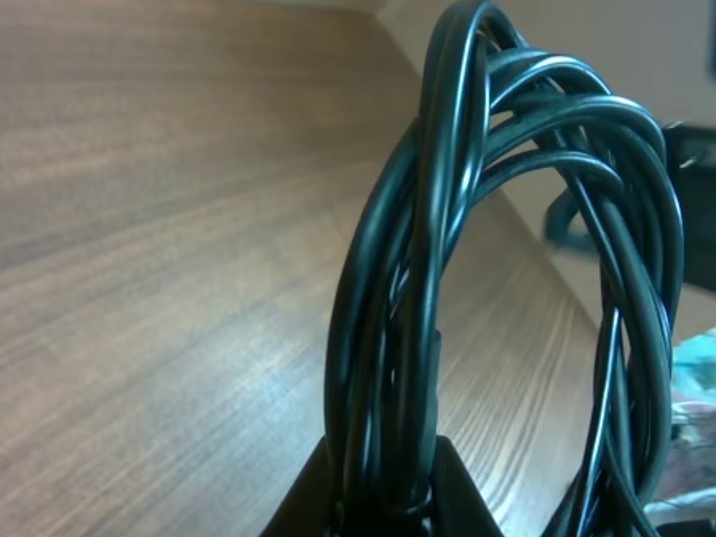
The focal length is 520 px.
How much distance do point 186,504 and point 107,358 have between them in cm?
10.4

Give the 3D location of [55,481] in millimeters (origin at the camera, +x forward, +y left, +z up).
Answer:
(285, 163, -116)

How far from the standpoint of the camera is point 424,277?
0.069m

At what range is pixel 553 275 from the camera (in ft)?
2.960

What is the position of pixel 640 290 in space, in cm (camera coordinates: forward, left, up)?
(9.8, -5.5, -0.4)

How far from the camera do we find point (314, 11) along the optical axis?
77.0cm

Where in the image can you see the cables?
[389, 341]

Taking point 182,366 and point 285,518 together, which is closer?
point 285,518

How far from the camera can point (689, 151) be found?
0.674 feet

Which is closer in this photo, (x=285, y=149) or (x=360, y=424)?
(x=360, y=424)

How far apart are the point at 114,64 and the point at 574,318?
2.486ft

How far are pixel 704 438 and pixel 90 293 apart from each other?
2.544 meters

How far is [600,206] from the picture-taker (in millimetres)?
97

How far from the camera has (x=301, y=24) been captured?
724mm

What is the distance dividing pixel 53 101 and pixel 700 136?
1.397ft

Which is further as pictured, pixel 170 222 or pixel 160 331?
pixel 170 222

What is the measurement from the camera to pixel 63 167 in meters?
0.382

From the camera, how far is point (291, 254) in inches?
19.38
